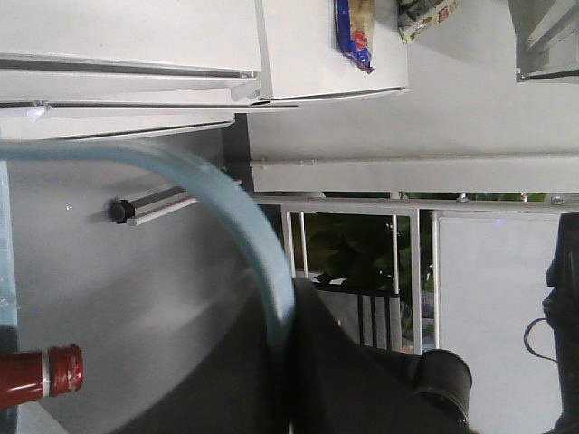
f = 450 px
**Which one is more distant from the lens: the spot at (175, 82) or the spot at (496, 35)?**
spot at (496, 35)

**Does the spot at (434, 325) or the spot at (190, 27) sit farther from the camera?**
spot at (434, 325)

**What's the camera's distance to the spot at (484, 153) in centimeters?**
128.8

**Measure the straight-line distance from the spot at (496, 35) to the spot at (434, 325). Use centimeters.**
79.9

